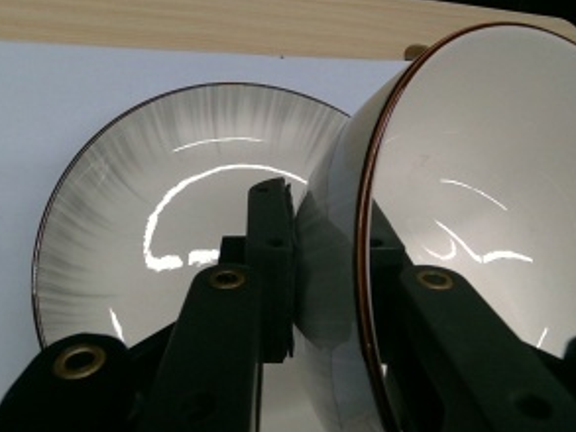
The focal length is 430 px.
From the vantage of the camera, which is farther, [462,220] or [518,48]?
[462,220]

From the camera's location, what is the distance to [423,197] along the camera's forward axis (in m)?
0.163

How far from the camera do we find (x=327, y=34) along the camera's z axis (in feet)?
1.087

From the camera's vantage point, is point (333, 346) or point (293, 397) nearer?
point (333, 346)

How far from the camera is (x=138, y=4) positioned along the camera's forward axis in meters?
0.279

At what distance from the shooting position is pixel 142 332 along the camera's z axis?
0.166 metres

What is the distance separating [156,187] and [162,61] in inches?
3.42

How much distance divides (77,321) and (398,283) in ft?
0.410

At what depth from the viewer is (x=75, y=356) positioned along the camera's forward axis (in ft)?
0.195

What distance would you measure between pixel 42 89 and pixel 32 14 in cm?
7.7

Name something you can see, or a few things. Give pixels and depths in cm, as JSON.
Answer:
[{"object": "plate", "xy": [158, 224], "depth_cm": 18.9}, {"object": "bowl", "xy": [531, 177], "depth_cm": 15.9}]

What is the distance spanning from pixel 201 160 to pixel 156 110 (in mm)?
32

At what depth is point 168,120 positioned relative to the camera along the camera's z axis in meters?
0.194

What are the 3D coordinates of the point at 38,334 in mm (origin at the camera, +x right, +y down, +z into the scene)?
(-80, 38, 133)

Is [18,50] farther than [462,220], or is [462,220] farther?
[18,50]

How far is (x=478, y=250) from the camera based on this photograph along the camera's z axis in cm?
17.1

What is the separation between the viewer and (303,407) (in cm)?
17.7

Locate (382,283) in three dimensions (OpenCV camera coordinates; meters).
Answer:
(0.017, 0.013, 0.080)
